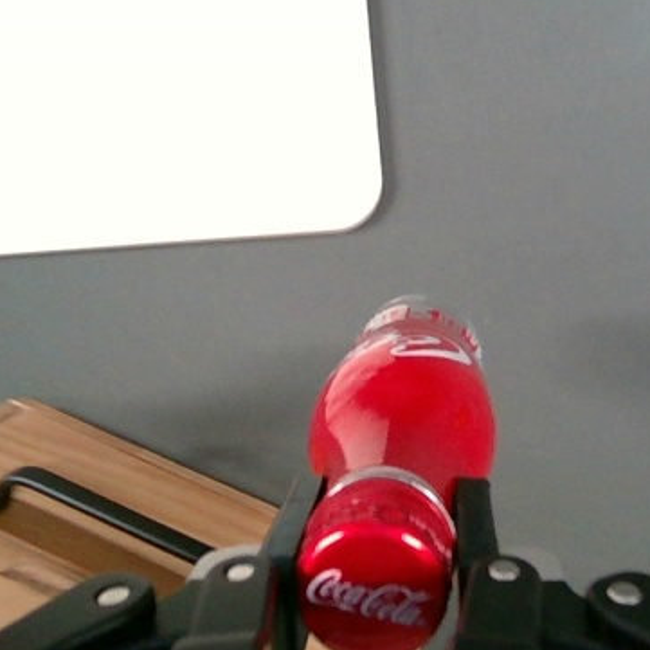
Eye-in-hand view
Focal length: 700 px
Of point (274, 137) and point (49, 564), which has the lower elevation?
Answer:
point (274, 137)
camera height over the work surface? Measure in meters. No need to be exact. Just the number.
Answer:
0.48
